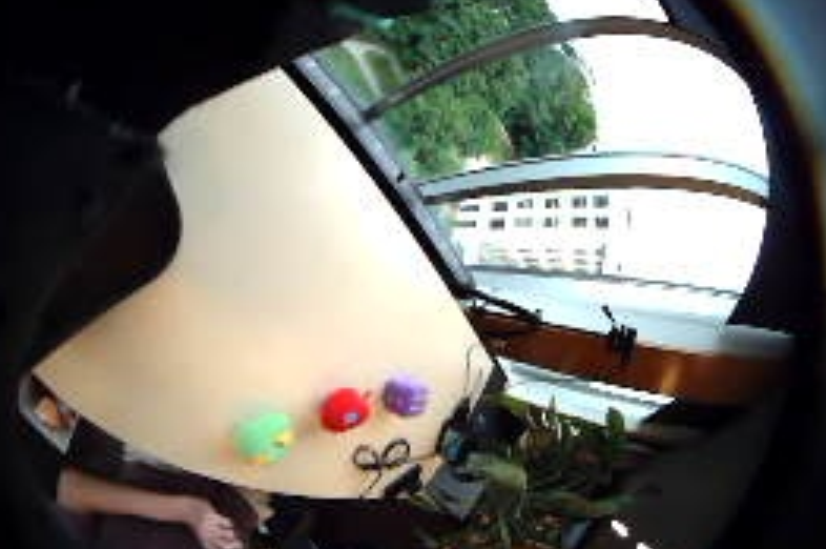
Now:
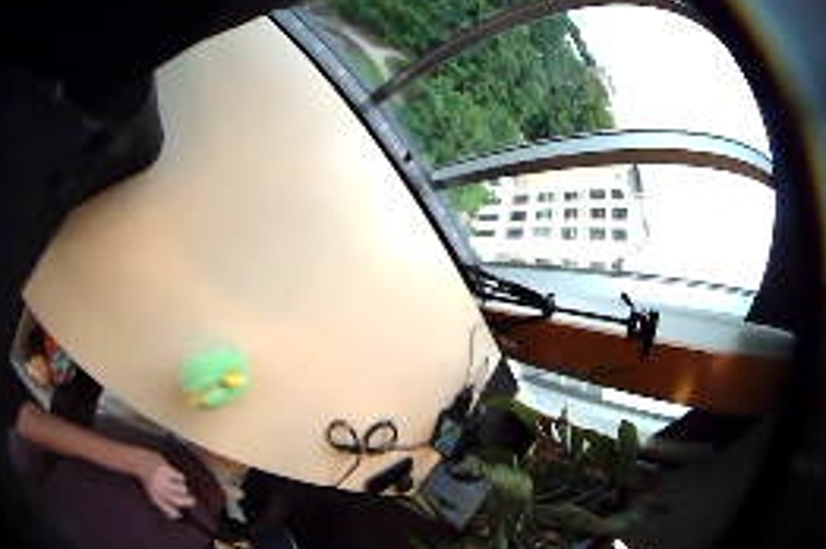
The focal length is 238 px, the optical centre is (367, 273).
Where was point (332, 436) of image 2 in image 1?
[357, 459]
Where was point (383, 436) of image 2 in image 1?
[397, 452]
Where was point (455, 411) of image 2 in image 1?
[456, 422]
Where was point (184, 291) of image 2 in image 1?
[227, 363]
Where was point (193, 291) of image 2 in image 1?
[235, 362]
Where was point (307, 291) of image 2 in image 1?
[333, 345]
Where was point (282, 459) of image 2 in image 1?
[315, 483]
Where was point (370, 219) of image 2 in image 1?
[383, 271]
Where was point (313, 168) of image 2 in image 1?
[332, 231]
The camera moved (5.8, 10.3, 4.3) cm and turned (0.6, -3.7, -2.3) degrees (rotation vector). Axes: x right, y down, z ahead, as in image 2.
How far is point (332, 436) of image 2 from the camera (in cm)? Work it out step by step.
Same point in image 1: (357, 459)
Lens distortion: too large to triangulate
Depth ≈ 41.0 cm
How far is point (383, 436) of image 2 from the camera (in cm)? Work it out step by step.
Same point in image 1: (397, 452)
Lens distortion: too large to triangulate
Depth ≈ 49.4 cm
